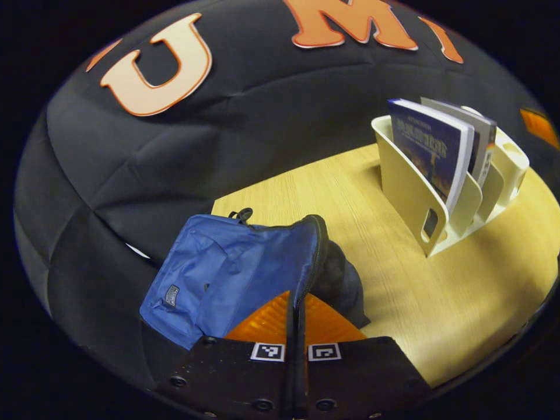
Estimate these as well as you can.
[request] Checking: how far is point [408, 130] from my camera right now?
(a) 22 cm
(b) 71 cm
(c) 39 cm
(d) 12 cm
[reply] a
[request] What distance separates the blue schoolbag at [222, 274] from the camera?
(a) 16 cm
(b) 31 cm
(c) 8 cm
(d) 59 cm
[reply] b
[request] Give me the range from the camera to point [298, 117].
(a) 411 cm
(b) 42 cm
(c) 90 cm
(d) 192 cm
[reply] b
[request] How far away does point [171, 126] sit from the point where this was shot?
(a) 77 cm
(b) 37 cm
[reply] b
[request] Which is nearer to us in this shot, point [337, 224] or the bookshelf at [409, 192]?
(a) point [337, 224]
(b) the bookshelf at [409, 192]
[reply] b
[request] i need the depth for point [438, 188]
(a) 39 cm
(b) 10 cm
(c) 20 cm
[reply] c
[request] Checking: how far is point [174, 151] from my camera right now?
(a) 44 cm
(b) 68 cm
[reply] a
